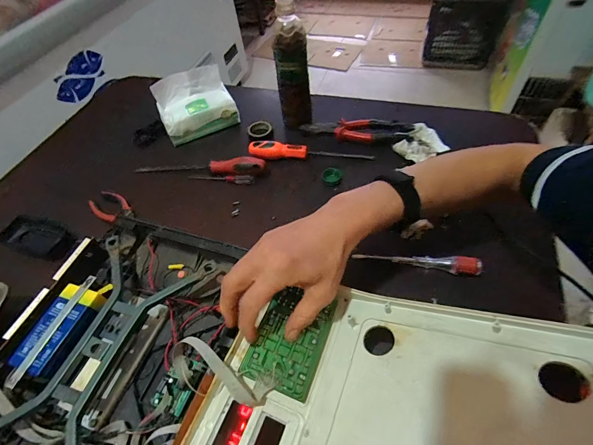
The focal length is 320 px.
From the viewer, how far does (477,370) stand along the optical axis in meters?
0.28

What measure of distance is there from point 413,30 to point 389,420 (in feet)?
8.95

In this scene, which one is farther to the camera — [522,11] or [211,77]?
[522,11]

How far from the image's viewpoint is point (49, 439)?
32.7cm

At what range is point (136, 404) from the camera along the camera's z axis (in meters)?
0.35

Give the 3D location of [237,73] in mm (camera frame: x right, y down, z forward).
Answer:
(-364, -924, 2021)

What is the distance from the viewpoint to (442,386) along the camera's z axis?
11.02 inches

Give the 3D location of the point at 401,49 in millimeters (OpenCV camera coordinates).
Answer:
(744, -1217, 2272)

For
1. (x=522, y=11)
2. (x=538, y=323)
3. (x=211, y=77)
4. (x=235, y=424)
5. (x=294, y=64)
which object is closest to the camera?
(x=538, y=323)

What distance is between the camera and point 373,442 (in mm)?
269

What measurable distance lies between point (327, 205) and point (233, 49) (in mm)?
1937

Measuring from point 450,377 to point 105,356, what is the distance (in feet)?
1.15

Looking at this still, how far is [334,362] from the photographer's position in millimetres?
327

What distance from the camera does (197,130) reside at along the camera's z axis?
645mm

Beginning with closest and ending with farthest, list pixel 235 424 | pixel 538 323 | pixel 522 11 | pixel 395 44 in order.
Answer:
pixel 538 323
pixel 235 424
pixel 522 11
pixel 395 44

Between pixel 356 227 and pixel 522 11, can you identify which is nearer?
pixel 356 227

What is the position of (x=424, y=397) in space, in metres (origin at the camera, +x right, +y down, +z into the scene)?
(0.113, 0.155, 0.279)

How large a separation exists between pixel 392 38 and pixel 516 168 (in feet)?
7.87

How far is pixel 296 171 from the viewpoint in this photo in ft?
1.89

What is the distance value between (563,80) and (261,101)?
1.49 metres

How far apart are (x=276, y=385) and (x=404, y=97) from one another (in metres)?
2.43

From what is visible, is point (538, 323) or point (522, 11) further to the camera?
point (522, 11)

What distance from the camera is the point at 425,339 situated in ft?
1.02
